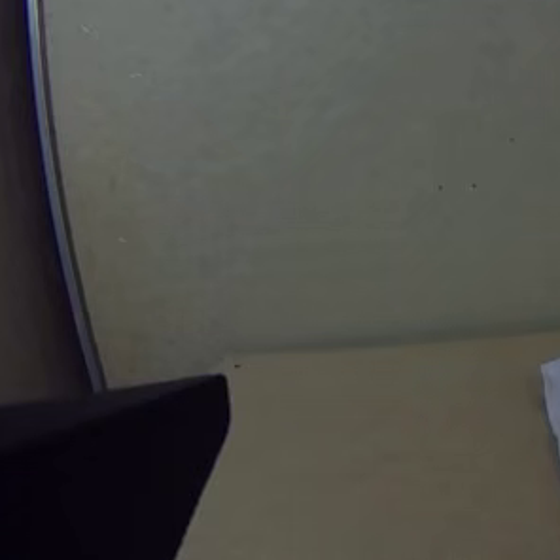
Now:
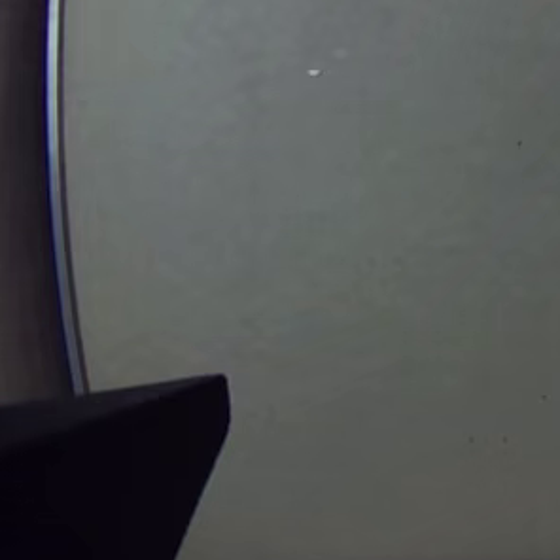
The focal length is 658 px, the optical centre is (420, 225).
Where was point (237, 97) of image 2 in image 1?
out of view
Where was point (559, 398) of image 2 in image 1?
[528, 145]
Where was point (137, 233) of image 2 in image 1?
[110, 16]
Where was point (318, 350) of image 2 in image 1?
[286, 108]
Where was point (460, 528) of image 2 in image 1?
[435, 293]
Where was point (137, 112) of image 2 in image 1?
out of view
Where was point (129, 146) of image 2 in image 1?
out of view
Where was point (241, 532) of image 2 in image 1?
[213, 316]
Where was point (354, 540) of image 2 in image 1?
[327, 312]
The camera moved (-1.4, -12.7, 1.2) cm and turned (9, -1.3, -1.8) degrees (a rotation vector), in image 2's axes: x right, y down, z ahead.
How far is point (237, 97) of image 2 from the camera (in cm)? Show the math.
Same point in image 1: out of view, so can't triangulate
Estimated depth: about 56.0 cm
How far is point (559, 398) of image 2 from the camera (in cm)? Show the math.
Same point in image 1: (528, 145)
Lens distortion: too large to triangulate
Estimated depth: about 54.2 cm
